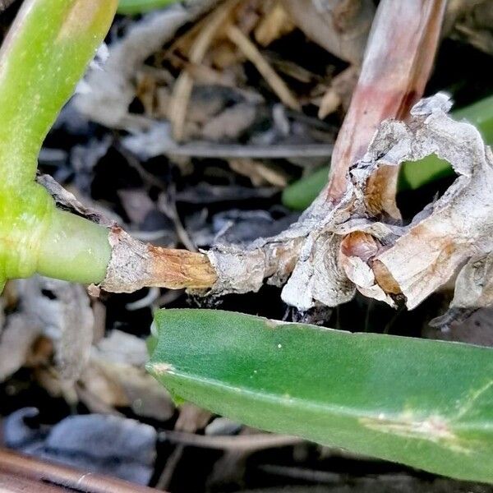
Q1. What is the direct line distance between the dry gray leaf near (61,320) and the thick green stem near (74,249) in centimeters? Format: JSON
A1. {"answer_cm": 5.4}

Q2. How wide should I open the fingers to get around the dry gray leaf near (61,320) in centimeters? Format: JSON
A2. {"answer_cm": 1.1}

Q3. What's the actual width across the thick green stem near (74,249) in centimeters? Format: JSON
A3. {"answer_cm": 1.1}

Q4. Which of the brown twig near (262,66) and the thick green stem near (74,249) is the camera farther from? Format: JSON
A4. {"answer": "brown twig"}

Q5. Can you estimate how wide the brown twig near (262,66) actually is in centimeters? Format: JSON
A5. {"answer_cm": 0.3}

